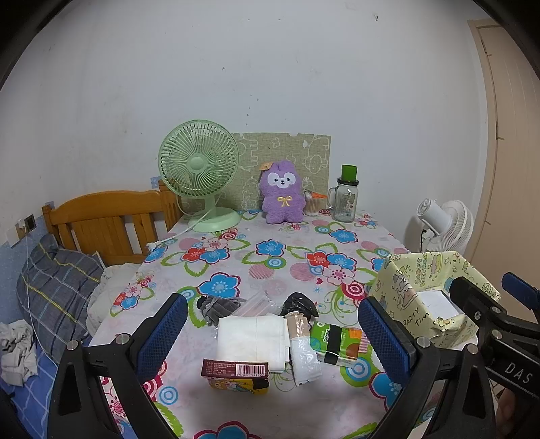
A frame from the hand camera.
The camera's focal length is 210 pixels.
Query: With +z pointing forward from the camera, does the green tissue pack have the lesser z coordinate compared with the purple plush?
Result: Yes.
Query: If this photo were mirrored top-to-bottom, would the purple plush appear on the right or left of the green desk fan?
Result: Right.
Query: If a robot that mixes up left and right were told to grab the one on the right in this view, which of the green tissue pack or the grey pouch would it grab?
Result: The grey pouch.
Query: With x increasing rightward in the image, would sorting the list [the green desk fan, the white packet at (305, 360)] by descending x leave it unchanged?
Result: No.
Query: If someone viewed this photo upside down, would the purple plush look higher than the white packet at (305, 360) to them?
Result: No.
